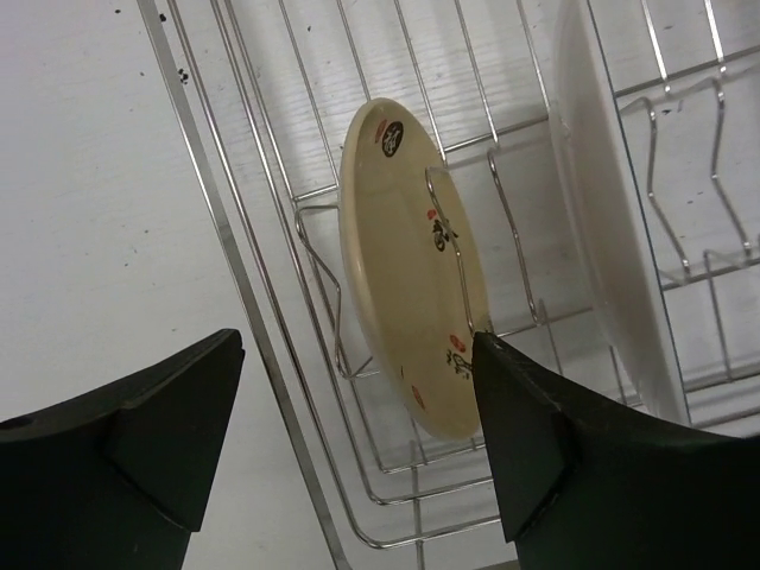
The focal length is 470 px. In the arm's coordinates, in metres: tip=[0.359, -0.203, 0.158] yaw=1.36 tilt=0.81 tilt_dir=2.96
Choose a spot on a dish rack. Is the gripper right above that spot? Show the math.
Dish rack: at (368, 462)
Spot straight below the gripper: (371, 297)
Error right in the picture ≈ -0.001 m
Error up in the picture ≈ -0.110 m
Picture right, in the arm's axes = (cos(yaw), sin(yaw)) = (cos(1.36), sin(1.36)) = (0.209, 0.978)
Picture up, in the arm's axes = (-sin(yaw), cos(yaw)) = (-0.978, 0.209)
Move = error right × picture right + error up × picture up = -0.001 × (0.209, 0.978) + (-0.110) × (-0.978, 0.209) = (0.107, -0.024) m
Target = tip + move = (0.359, -0.203) + (0.107, -0.024) = (0.466, -0.227) m
Length of the move = √(0.107² + (-0.024)²) = 0.110 m
Lined up (within 0.02 m)? 0.110 ≥ 0.02, so no
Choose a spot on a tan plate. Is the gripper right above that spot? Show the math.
Tan plate: at (399, 255)
Spot straight below the gripper: (371, 297)
Error right in the picture ≈ 0.016 m
Error up in the picture ≈ 0.027 m
Picture right, in the arm's axes = (cos(yaw), sin(yaw)) = (cos(1.36), sin(1.36)) = (0.209, 0.978)
Picture up, in the arm's axes = (-sin(yaw), cos(yaw)) = (-0.978, 0.209)
Move = error right × picture right + error up × picture up = 0.016 × (0.209, 0.978) + 0.027 × (-0.978, 0.209) = (-0.023, 0.021) m
Target = tip + move = (0.359, -0.203) + (-0.023, 0.021) = (0.336, -0.182) m
Length of the move = √((-0.023)² + 0.021²) = 0.031 m
Lined up (within 0.02 m)? 0.031 ≥ 0.02, so no
